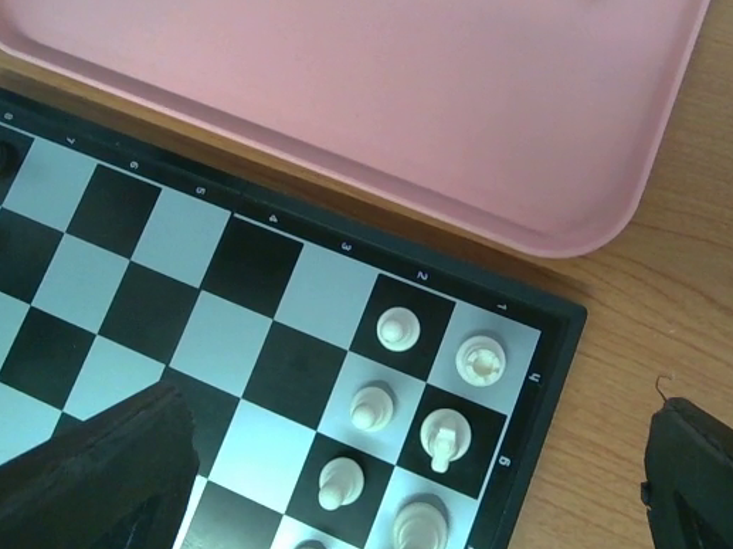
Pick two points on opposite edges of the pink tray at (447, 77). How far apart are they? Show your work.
True size ≈ 26.4 cm
Opposite edges: (57, 71), (684, 71)
Size in the image = 684 - 57 = 627 px
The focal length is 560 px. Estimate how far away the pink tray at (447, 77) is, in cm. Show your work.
Distance = focal length · true size / size in the image = 560 · 26.4 / 627 = 23.6 cm
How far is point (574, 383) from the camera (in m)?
0.216
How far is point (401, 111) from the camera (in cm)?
23.7
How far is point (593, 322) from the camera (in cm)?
21.9
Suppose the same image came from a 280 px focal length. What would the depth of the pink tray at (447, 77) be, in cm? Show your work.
Distance = focal length · true size / size in the image = 280 · 26.4 / 627 = 11.8 cm
